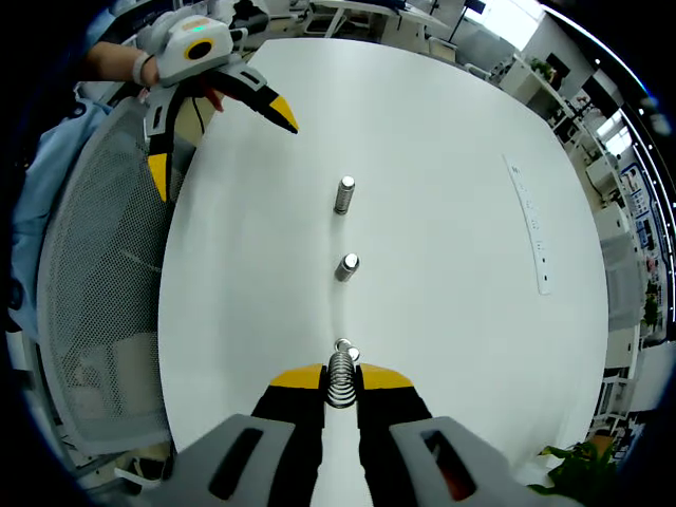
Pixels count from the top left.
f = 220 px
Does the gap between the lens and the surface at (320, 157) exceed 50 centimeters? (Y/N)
N
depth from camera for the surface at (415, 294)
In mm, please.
About 246 millimeters
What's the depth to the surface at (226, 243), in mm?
About 233 millimeters
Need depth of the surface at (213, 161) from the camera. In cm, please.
About 25.9 centimeters
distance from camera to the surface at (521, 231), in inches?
About 11.7 inches
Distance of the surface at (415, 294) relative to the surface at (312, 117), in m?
About 0.301 meters
